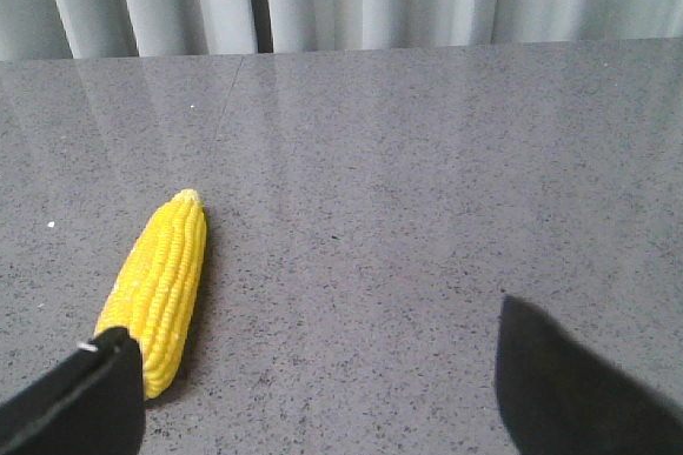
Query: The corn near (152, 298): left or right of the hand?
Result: Left.
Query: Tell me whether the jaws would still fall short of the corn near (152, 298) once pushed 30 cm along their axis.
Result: No.
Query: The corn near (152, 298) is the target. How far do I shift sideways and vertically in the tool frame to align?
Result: Left by 9.7 cm, then down by 9.8 cm.
